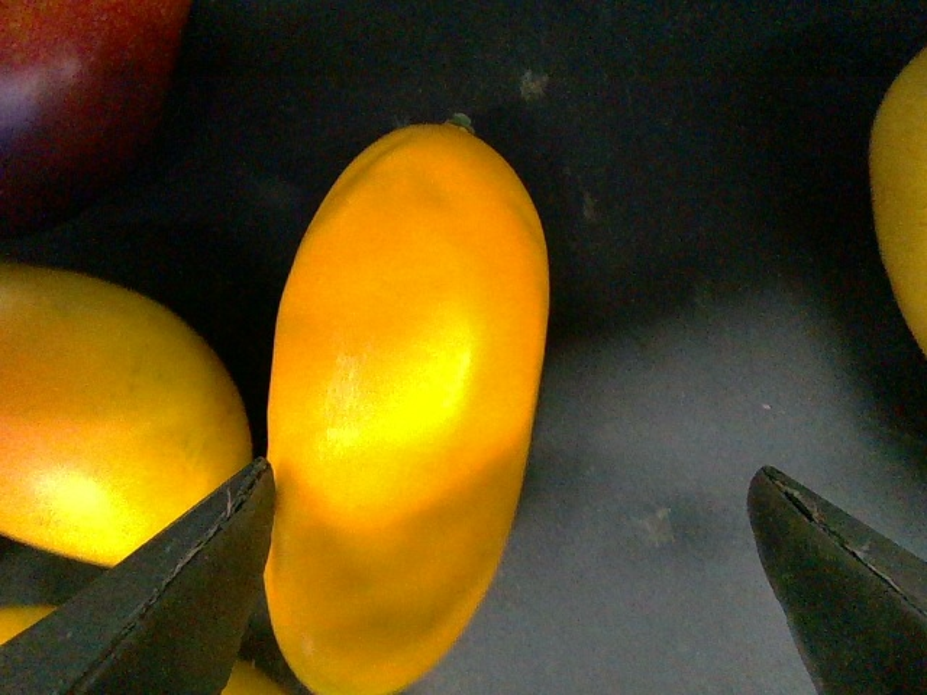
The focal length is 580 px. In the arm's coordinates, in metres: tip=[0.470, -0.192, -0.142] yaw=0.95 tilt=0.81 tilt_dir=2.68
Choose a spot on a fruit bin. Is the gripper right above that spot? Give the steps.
Fruit bin: pixel (687, 144)
Spot straight below the gripper: (509, 484)
Gap right in the picture ≈ 0.043 m
Gap up in the picture ≈ 0.085 m
Picture right, in the arm's axes = (cos(yaw), sin(yaw)) = (cos(0.95), sin(0.95)) = (0.582, 0.813)
Picture up, in the arm's axes = (-sin(yaw), cos(yaw)) = (-0.813, 0.582)
Move = gap right × picture right + gap up × picture up = 0.043 × (0.582, 0.813) + 0.085 × (-0.813, 0.582) = (-0.044, 0.084) m
New position = tip + move = (0.470, -0.192) + (-0.044, 0.084) = (0.426, -0.108) m
Distance to move = √((-0.044)² + 0.084²) = 0.095 m
Lined up (within 0.02 m)? 0.095 ≥ 0.02, so no
